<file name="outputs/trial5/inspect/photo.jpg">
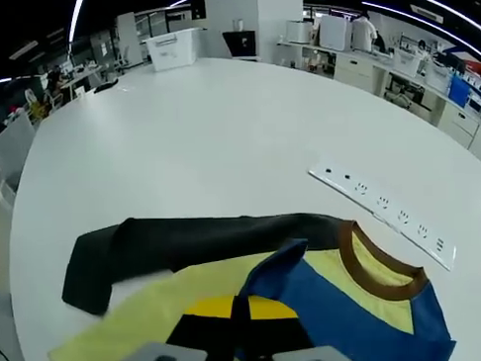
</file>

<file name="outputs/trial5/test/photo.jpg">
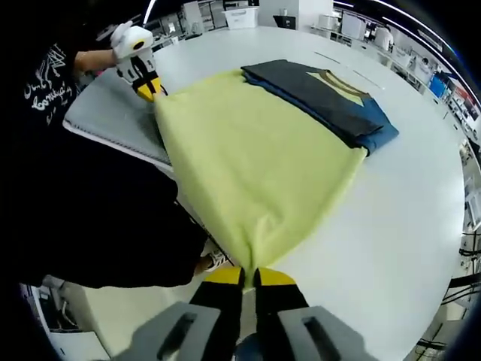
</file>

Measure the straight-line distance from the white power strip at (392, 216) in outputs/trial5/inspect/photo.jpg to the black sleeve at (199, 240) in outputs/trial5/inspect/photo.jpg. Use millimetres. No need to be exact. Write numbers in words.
Two hundred seventy-seven millimetres

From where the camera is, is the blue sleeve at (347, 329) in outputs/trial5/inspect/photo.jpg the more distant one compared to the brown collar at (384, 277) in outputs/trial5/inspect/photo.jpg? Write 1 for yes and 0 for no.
0

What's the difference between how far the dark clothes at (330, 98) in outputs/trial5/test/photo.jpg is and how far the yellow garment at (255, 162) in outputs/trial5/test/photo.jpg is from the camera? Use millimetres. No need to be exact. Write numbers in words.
Fifty-six millimetres

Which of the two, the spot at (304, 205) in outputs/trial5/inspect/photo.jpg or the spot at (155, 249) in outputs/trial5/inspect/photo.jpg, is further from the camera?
The spot at (304, 205) in outputs/trial5/inspect/photo.jpg

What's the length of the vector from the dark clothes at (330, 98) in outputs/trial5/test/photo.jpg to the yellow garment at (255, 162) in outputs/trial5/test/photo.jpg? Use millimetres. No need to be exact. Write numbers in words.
Two hundred eight millimetres

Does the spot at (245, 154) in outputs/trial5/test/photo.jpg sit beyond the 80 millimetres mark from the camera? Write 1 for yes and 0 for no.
1

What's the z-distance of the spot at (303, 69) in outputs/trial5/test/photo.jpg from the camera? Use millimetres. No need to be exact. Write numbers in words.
Two hundred seventy-five millimetres

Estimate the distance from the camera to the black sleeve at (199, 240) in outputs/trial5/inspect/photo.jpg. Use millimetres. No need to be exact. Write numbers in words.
Two hundred thirty-one millimetres

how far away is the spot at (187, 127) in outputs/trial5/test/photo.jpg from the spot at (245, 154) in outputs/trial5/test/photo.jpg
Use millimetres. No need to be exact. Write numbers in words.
Ninety-two millimetres

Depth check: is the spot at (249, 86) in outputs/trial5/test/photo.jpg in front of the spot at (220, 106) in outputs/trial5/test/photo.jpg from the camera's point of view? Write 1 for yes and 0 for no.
0

